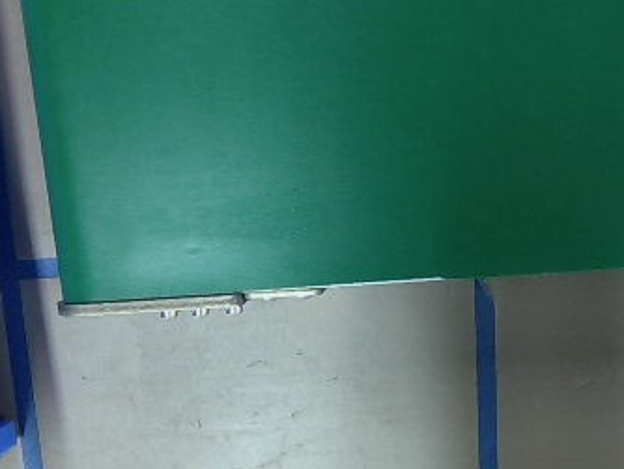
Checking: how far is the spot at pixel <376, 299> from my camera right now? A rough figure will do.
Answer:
45 centimetres.
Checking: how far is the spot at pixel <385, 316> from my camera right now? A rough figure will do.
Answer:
45 centimetres.
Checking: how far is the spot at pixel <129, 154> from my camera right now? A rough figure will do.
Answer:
39 centimetres.
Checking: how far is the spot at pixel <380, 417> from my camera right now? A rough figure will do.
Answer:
45 centimetres.
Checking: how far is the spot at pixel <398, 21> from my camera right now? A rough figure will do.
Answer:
37 centimetres.
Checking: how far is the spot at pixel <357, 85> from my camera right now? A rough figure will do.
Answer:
37 centimetres.
